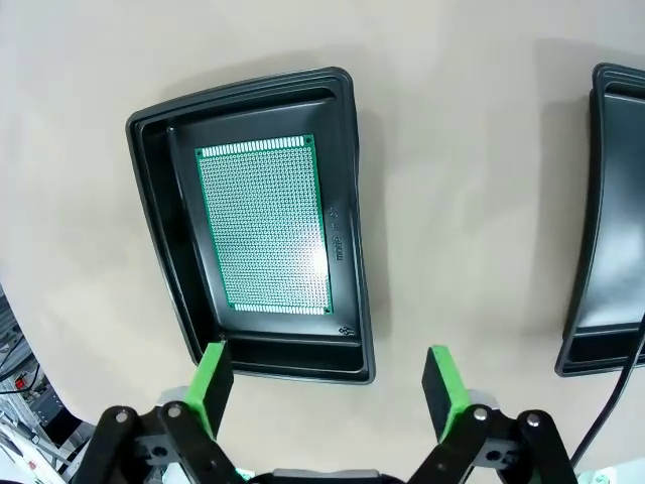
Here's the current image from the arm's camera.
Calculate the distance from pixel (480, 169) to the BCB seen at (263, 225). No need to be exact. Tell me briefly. Straight line: 14 cm.
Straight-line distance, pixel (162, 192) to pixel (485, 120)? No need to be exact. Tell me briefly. About 20 cm apart.
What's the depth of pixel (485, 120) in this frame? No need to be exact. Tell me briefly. 18 cm from the camera.
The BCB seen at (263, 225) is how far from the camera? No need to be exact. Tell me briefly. It's about 23 cm away.
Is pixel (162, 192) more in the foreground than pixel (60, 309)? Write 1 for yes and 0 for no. 1
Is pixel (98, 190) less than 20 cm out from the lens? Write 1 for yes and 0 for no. 0
